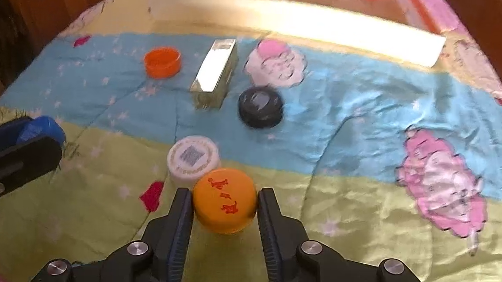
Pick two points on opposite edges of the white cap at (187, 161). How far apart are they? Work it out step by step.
Physical size ≈ 3.1 cm
Edge pixels: (170, 175), (213, 142)
Size in the image = √((213 - 170)² + (175 - 142)²) = 54 px
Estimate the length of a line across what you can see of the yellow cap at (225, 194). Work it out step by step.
Physical size ≈ 3.1 cm
Edge pixels: (225, 167), (225, 234)
Size in the image = 234 - 167 = 67 px
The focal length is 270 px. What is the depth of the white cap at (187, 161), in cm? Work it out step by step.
Depth = focal length × physical size / size in the image = 270 × 3.1 / 54 = 15.5 cm
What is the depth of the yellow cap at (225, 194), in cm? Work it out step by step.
Depth = focal length × physical size / size in the image = 270 × 3.1 / 67 = 12.5 cm
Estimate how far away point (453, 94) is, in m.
0.181
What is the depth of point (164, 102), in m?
0.196
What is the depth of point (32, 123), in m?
0.124
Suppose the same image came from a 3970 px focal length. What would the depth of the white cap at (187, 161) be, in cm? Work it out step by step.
Depth = focal length × physical size / size in the image = 3970 × 3.1 / 54 = 227.9 cm
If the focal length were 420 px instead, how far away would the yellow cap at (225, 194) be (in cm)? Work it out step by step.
Depth = focal length × physical size / size in the image = 420 × 3.1 / 67 = 19.4 cm
